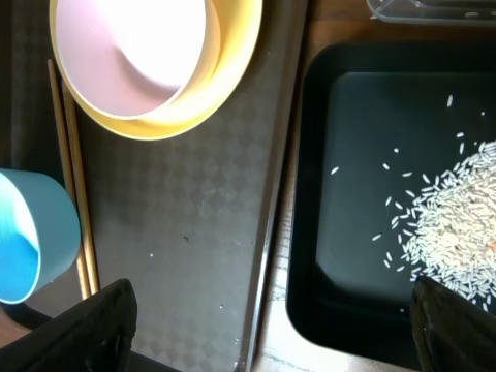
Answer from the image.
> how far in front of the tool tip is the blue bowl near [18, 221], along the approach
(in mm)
approximately 219 millimetres
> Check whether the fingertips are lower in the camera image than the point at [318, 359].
no
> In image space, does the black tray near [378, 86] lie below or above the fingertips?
above
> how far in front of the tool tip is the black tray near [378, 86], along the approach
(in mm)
approximately 154 millimetres
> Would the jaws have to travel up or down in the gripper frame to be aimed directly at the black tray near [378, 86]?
up
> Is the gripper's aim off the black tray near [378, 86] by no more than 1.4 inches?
no
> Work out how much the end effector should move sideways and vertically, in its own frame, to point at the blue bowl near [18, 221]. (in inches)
left by 10.1 inches; down by 4.1 inches
